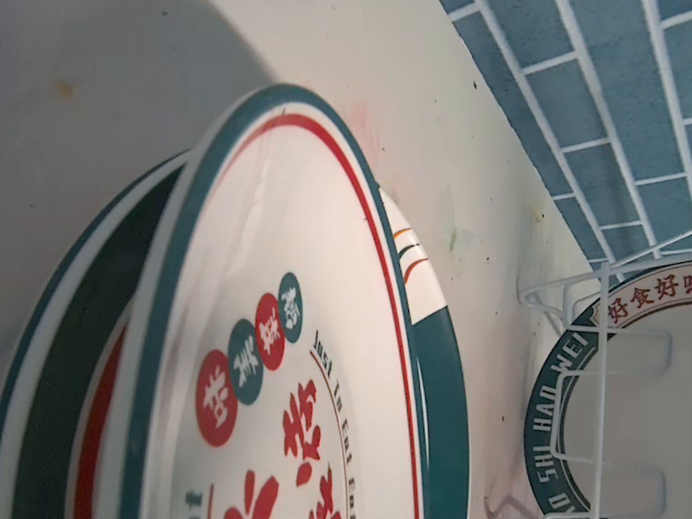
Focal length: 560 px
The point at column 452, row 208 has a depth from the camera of 33.7 centimeters.
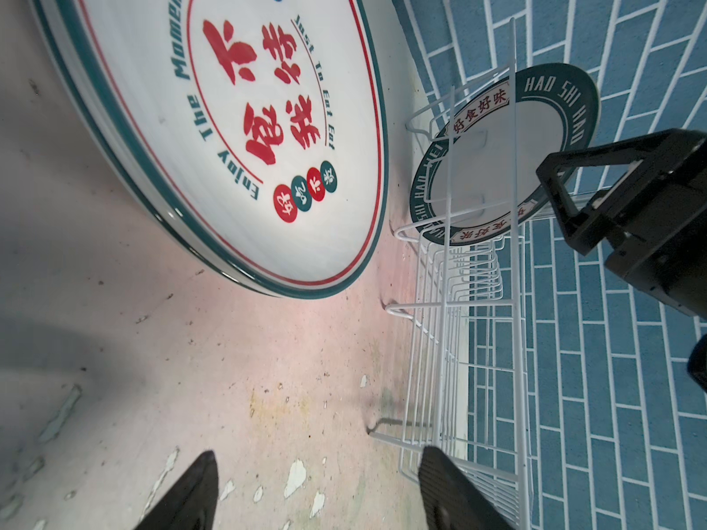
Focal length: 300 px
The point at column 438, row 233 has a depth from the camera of 34.4 centimeters.
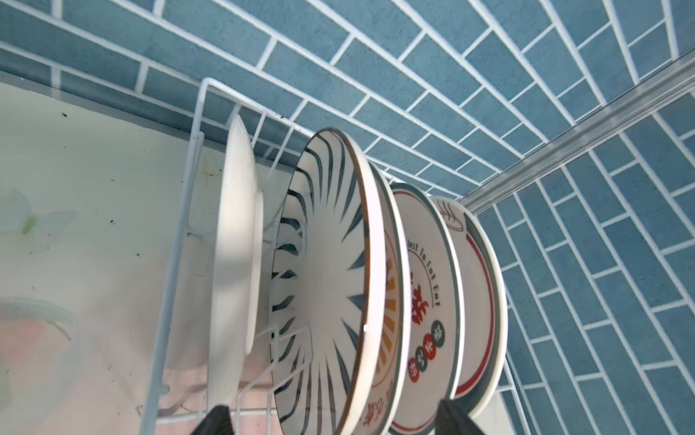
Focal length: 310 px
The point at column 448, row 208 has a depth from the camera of 28.2 centimeters.
